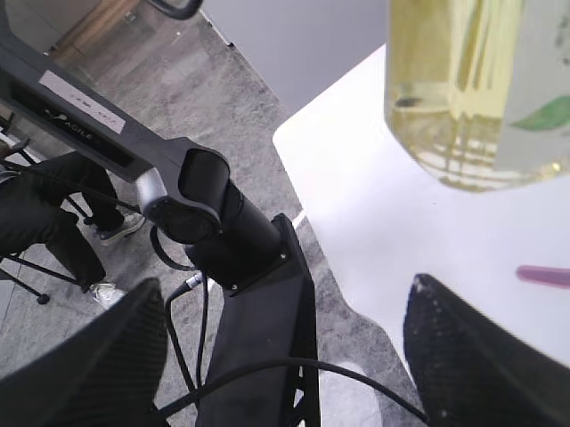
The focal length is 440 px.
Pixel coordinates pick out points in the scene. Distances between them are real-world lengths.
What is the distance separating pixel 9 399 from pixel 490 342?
82 mm

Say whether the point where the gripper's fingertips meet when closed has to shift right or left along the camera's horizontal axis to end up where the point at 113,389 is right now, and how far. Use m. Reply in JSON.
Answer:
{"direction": "left", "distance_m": 0.032}

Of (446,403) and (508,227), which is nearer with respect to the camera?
(446,403)

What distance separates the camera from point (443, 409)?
0.315ft

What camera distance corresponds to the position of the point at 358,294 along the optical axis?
1.565ft

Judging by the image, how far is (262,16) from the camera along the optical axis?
0.743 metres

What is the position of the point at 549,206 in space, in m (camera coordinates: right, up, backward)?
(0.242, -0.009, -0.408)

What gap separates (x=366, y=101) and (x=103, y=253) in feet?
2.059

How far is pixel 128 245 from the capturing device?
0.898 m

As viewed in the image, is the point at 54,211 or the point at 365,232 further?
the point at 54,211

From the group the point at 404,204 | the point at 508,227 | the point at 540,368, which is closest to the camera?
the point at 540,368

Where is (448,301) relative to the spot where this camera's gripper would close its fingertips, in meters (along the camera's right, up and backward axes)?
(0.038, 0.002, 0.022)

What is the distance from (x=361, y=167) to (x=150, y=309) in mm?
510

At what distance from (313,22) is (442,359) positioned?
2.478 feet

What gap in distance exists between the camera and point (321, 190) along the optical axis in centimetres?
61.3

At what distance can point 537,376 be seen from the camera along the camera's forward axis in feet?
0.235

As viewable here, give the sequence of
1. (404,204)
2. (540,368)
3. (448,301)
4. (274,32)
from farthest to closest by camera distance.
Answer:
(274,32) → (404,204) → (448,301) → (540,368)

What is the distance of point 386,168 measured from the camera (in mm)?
562

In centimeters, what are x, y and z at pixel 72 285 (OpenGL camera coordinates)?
(-45.3, -18.7, -93.3)

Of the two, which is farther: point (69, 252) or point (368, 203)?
point (69, 252)

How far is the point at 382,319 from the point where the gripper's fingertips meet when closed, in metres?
0.350

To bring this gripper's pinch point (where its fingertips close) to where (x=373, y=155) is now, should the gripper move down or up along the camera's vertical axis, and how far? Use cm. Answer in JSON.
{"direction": "up", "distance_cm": 8.1}

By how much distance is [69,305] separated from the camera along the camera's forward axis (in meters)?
0.907

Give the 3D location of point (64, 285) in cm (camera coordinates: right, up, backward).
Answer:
(-47.8, -19.1, -94.8)

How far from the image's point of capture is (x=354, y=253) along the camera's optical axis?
514 mm

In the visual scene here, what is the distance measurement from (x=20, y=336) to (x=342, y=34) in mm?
924
